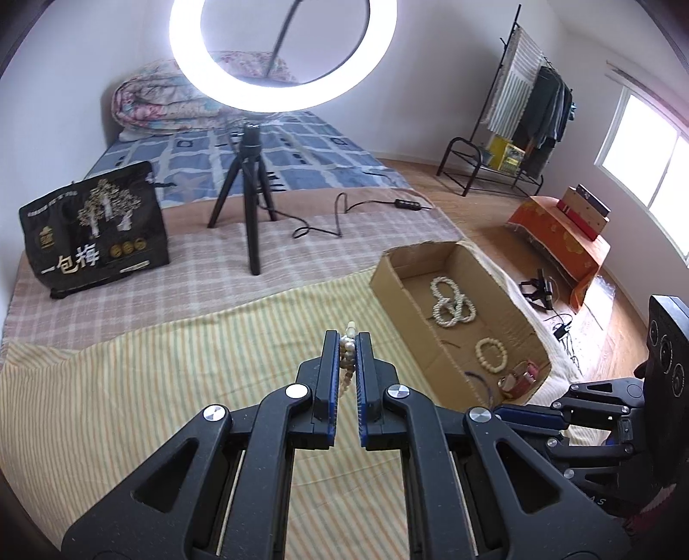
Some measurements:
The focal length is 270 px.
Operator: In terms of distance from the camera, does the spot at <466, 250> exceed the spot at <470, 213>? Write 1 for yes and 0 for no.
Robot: 0
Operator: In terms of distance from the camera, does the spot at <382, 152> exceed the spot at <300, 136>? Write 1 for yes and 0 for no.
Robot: 1
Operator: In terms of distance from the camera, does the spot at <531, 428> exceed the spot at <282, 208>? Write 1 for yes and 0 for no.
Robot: 0
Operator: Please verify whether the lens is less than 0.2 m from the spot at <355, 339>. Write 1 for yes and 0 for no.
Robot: 1
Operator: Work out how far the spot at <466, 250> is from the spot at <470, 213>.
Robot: About 1.340 m
